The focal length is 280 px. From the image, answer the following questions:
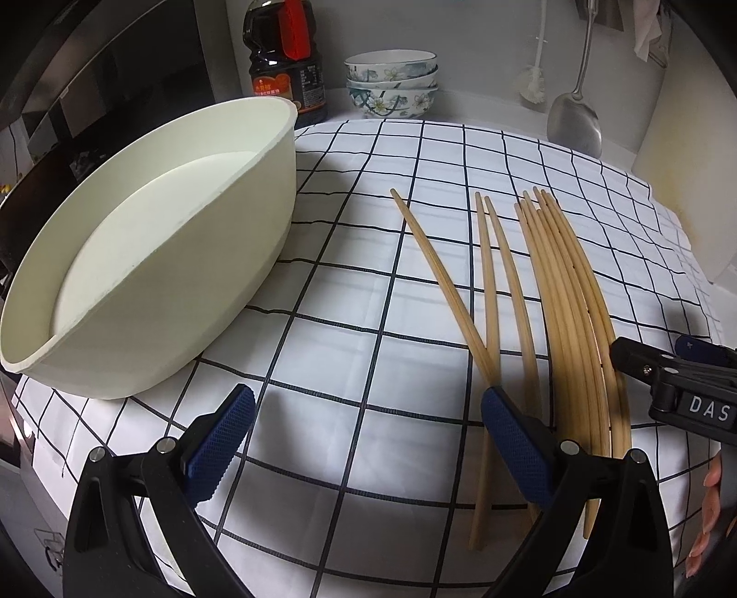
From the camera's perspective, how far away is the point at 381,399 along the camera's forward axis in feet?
0.406

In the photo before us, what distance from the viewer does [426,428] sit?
0.116 meters

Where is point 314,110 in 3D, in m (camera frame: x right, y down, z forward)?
(-0.074, -0.268, 0.311)

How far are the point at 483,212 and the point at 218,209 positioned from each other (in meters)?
0.183

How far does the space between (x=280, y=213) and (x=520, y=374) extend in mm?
153

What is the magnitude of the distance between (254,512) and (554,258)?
231 millimetres

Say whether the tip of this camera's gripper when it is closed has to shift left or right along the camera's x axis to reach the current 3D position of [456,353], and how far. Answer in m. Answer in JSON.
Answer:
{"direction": "right", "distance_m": 0.044}

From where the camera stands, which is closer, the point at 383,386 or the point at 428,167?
the point at 383,386

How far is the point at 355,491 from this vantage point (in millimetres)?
100

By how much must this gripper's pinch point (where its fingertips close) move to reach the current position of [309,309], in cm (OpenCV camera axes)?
(-3.2, -3.4, 2.1)

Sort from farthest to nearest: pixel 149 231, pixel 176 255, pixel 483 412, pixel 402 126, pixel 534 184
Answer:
pixel 402 126 → pixel 534 184 → pixel 149 231 → pixel 483 412 → pixel 176 255

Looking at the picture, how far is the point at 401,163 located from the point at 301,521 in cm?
27.8

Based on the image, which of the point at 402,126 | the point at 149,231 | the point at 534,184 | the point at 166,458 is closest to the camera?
the point at 166,458

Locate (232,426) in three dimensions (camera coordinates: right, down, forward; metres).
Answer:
(-0.048, 0.042, 0.086)

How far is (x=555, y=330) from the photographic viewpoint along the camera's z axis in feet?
0.447

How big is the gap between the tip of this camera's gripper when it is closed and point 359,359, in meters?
0.012

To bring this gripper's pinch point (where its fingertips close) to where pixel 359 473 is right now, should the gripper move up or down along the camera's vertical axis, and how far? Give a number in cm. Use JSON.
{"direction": "down", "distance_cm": 3.5}

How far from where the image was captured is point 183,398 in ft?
0.395

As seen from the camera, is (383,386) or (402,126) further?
(402,126)

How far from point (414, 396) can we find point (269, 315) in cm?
8.8

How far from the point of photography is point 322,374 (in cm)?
13.1

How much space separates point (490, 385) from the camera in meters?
0.124

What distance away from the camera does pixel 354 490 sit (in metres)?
0.100

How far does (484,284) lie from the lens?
0.158 metres

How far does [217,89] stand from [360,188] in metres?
0.339

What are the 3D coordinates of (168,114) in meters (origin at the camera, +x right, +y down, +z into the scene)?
(-0.339, -0.328, 0.301)

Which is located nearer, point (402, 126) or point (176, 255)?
point (176, 255)
